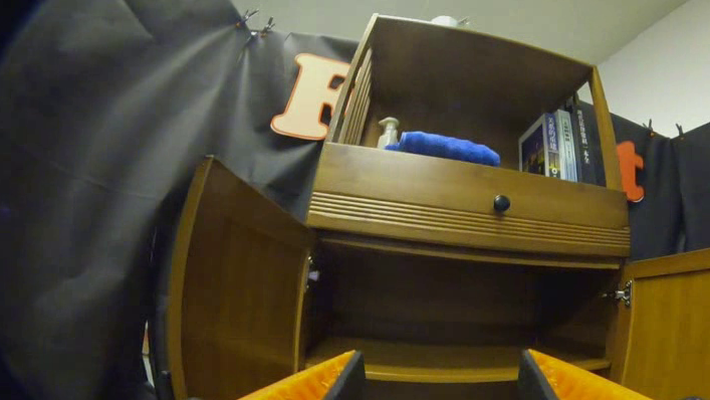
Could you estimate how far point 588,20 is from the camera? 57 inches.
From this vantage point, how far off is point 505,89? 29 inches.
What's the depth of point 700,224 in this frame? 26 inches.
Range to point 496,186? 18 inches.
